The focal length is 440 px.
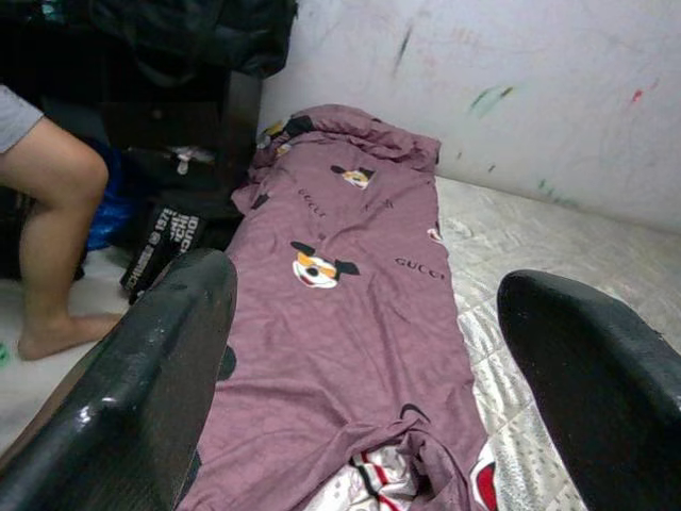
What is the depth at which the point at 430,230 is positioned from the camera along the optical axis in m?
1.008

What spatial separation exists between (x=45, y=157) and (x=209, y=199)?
0.403 meters

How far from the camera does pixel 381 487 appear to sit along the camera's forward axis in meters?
0.423

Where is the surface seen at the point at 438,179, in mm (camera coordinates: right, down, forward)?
(309, -244, 1413)

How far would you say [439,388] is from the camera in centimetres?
59.3

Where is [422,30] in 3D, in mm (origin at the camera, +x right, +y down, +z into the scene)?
(231, -656, 1263)

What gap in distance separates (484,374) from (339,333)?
23.9 centimetres

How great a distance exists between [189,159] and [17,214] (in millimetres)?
406

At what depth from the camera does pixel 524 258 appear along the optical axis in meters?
1.064

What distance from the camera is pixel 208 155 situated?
111.3cm

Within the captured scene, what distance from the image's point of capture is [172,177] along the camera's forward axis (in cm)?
113.1

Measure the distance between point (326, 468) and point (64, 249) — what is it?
75.2 cm

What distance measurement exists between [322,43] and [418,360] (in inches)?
40.77

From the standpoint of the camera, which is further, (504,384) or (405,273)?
(405,273)

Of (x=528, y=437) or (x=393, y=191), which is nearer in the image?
(x=528, y=437)

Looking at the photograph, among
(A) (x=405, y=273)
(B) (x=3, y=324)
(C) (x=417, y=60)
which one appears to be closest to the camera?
(A) (x=405, y=273)

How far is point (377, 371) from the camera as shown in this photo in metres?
0.605

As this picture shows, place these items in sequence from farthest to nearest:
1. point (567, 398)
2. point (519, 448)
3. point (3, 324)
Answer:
point (3, 324)
point (519, 448)
point (567, 398)

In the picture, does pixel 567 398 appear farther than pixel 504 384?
No

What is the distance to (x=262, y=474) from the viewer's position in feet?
1.418

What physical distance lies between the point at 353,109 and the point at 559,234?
0.724m

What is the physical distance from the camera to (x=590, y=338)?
0.230 ft

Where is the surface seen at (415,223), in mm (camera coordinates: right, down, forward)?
(169, -73, 1029)
